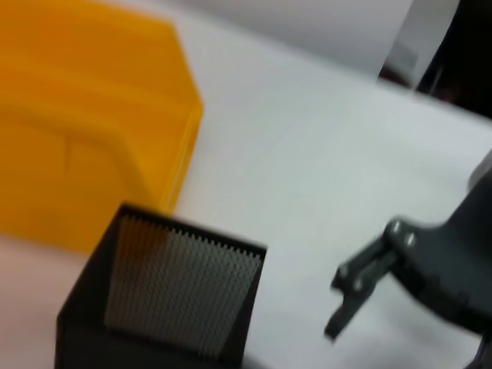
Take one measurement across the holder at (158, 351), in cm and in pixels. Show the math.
Real size ≈ 7.2 cm
Edges: (59, 316), (242, 356)
Size in the image = sqrt((242 - 59)^2 + (356 - 316)^2) = 187 px
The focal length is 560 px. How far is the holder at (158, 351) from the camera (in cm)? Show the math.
Distance = focal length * real size / size in the image = 560 * 7.2 / 187 = 21.6 cm
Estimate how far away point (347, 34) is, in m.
0.748
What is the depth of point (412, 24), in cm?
151.3
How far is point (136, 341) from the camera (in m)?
0.218
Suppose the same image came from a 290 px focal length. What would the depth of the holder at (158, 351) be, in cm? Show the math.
Distance = focal length * real size / size in the image = 290 * 7.2 / 187 = 11.2 cm
